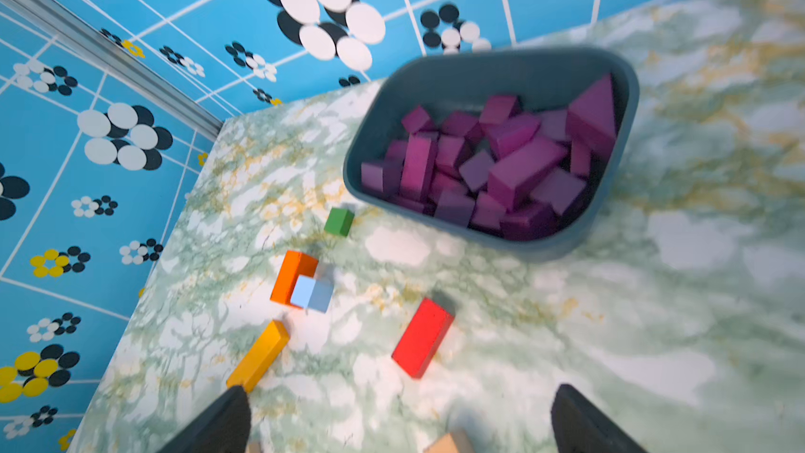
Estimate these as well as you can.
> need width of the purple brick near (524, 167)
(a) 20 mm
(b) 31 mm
(b) 31 mm
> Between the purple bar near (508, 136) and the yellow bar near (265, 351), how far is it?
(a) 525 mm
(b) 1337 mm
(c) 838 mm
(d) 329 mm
(d) 329 mm
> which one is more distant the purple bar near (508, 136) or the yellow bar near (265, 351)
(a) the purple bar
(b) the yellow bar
(b) the yellow bar
